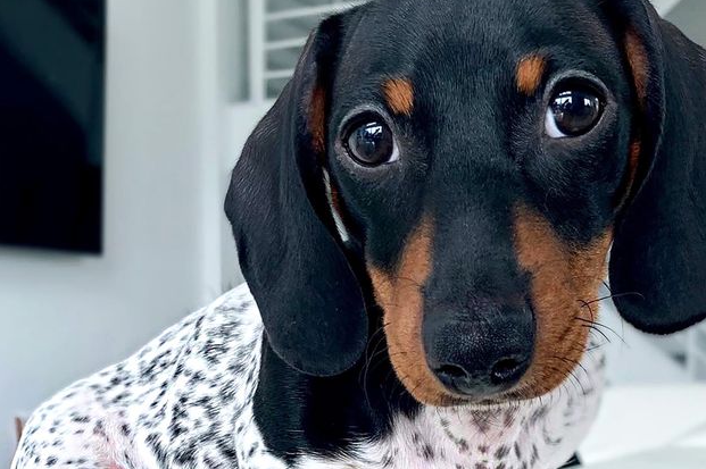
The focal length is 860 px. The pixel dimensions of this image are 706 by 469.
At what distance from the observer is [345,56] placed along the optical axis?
772mm

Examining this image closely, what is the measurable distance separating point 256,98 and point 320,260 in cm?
318

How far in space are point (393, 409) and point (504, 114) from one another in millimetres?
295

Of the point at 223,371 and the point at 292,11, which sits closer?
the point at 223,371

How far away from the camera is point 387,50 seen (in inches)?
28.3

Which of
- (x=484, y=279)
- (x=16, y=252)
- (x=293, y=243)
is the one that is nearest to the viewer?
(x=484, y=279)

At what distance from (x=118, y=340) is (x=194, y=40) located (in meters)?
1.39

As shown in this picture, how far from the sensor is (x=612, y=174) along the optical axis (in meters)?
0.70

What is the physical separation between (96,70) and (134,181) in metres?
0.50

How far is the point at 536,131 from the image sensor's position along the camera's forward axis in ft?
2.19

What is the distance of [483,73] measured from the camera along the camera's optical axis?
670 mm

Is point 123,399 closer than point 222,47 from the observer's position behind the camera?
Yes

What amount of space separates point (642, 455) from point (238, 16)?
2678 millimetres

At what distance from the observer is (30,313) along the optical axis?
283 centimetres

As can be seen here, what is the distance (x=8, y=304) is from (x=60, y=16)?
100 cm

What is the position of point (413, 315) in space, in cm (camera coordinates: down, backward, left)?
(6, -63, -4)

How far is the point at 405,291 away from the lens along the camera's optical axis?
2.16ft

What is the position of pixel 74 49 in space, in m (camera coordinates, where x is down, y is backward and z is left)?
(-0.65, -2.99, 0.98)

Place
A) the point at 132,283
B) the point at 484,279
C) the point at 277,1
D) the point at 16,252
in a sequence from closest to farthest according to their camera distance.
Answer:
1. the point at 484,279
2. the point at 16,252
3. the point at 132,283
4. the point at 277,1

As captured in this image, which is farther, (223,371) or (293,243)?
(223,371)

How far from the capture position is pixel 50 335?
2.92m

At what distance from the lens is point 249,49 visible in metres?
3.94

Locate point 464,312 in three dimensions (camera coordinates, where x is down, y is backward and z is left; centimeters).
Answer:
(5, -58, -7)
